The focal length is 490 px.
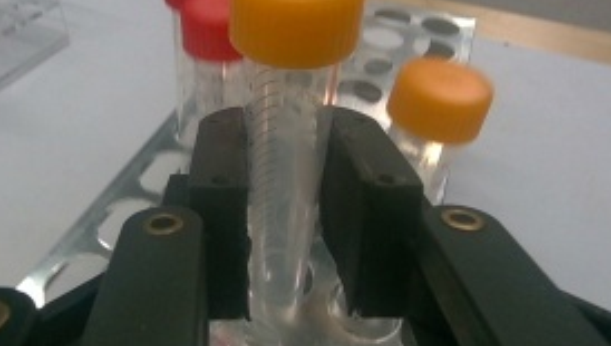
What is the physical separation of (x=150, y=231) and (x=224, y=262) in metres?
0.01

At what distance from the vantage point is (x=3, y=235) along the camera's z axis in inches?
8.48

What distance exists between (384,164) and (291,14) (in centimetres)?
3.2

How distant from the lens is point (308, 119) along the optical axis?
77 millimetres

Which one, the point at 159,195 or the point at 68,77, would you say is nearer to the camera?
the point at 159,195

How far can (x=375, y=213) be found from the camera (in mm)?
79

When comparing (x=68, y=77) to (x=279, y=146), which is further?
(x=68, y=77)

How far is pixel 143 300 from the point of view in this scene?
0.187 ft

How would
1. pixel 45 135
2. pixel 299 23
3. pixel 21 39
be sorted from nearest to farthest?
1. pixel 299 23
2. pixel 45 135
3. pixel 21 39

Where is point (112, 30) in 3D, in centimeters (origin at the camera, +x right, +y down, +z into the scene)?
(-14.8, -10.9, 35.3)

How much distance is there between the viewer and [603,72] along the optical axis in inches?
14.38

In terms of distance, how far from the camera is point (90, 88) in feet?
0.99

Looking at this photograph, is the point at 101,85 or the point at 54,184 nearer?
the point at 54,184

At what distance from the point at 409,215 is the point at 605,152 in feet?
0.90

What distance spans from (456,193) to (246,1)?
225 millimetres

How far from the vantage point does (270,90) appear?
0.07 meters

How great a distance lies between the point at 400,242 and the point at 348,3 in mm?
39

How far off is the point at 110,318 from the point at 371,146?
2.07 inches

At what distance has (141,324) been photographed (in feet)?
0.18

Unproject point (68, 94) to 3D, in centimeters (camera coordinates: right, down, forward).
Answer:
(-15.2, -5.0, 29.3)

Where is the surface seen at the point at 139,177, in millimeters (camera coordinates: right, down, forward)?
(-54, 2, 154)

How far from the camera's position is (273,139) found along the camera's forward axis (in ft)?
0.26

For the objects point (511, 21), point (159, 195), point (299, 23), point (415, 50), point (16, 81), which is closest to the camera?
point (299, 23)
